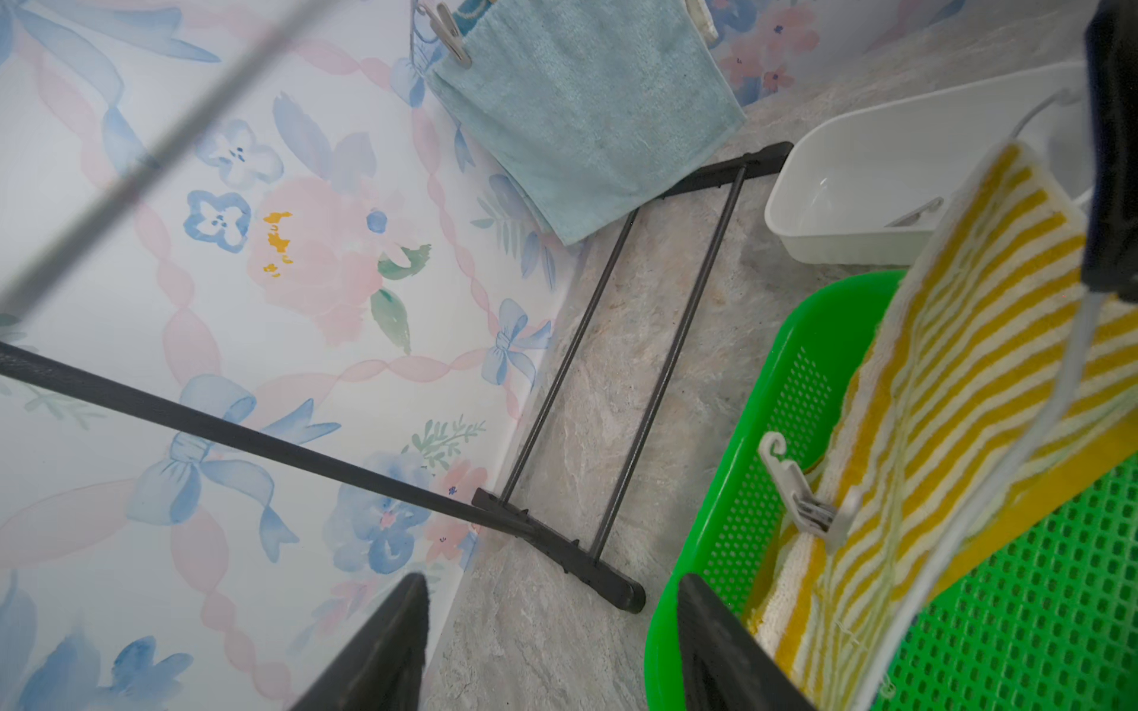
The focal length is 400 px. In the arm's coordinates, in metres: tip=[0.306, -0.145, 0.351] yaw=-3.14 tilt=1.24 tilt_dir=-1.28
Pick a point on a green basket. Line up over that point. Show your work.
Green basket: pixel (1025, 638)
Spot straight below the gripper: (846, 660)
Offset right in the image ≈ 0.104 m
Offset up in the image ≈ 0.007 m
Image right, in the arm's axes = (cos(yaw), sin(yaw)) = (cos(-3.14), sin(-3.14)) = (-1.000, -0.002)
Image up, in the arm's axes = (-sin(yaw), cos(yaw)) = (0.002, -1.000)
Move = offset right · image right + offset up · image up = 0.104 · (-1.000, -0.002) + 0.007 · (0.002, -1.000) = (-0.104, -0.007) m
Goal = tip + move = (0.306, -0.145) + (-0.104, -0.007) = (0.202, -0.152) m
Distance to move = √((-0.104)² + (-0.007)²) = 0.104 m
Lined up to begin with (within 0.02 m)? 0.104 ≥ 0.02, so no
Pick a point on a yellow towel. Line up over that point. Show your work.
Yellow towel: pixel (1009, 265)
Spot straight below the gripper: (846, 660)
Offset right in the image ≈ 0.136 m
Offset up in the image ≈ 0.099 m
Image right, in the arm's axes = (cos(yaw), sin(yaw)) = (cos(-3.14), sin(-3.14)) = (-1.000, -0.002)
Image up, in the arm's axes = (-sin(yaw), cos(yaw)) = (0.002, -1.000)
Move = offset right · image right + offset up · image up = 0.136 · (-1.000, -0.002) + 0.099 · (0.002, -1.000) = (-0.136, -0.099) m
Goal = tip + move = (0.306, -0.145) + (-0.136, -0.099) = (0.170, -0.244) m
Distance to move = √((-0.136)² + (-0.099)²) = 0.168 m
Lined up to begin with (within 0.02 m)? 0.168 ≥ 0.02, so no
